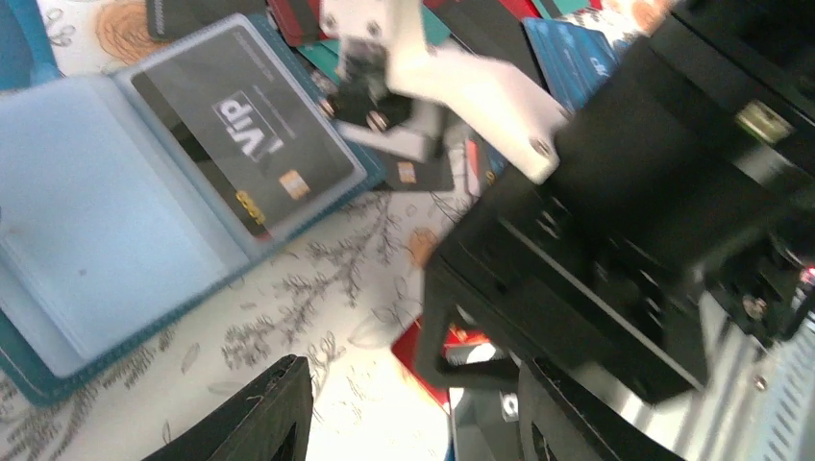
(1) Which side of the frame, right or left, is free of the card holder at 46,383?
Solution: right
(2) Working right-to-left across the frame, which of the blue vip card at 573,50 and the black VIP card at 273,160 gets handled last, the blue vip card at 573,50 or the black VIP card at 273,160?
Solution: the black VIP card
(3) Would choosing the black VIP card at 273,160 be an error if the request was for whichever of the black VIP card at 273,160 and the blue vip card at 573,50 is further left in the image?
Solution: no
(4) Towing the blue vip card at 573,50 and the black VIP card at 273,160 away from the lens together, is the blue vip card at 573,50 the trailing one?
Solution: no
